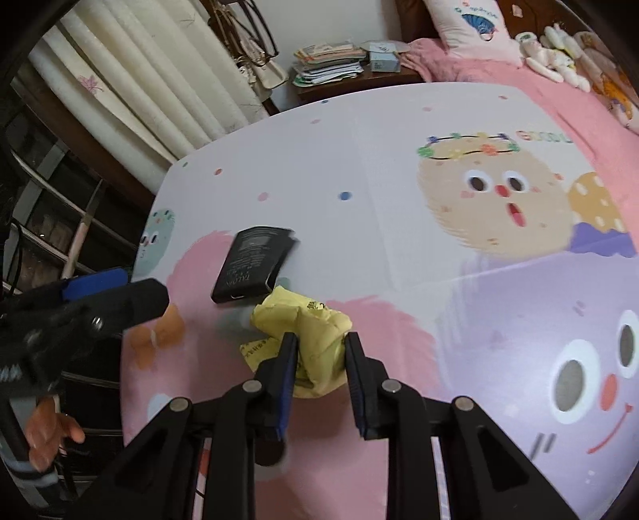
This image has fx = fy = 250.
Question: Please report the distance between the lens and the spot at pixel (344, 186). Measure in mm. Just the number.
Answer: 220

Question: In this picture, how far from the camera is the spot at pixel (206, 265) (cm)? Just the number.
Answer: 23.5

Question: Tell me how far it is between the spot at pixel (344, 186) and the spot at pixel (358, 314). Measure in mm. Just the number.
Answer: 122

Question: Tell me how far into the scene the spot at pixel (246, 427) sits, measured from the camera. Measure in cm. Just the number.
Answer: 6.1

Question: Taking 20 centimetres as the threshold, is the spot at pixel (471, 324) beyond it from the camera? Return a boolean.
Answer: False

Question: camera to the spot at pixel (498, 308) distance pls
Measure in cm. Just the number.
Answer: 14.0

